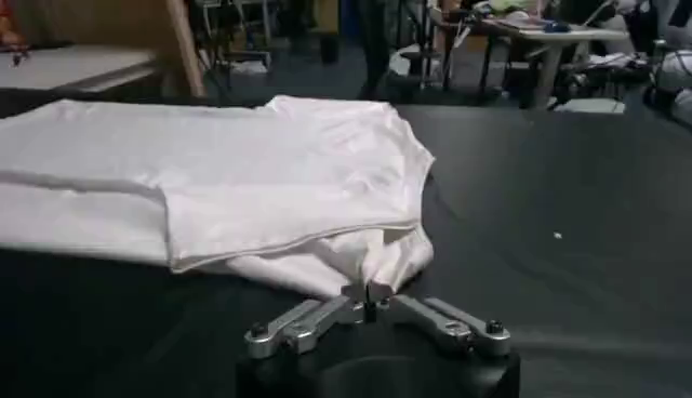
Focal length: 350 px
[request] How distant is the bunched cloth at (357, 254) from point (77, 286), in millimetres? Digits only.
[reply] 193
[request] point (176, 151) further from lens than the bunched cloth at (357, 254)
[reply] Yes.
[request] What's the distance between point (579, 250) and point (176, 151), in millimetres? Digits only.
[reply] 425
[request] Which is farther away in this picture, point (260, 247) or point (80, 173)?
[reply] point (80, 173)
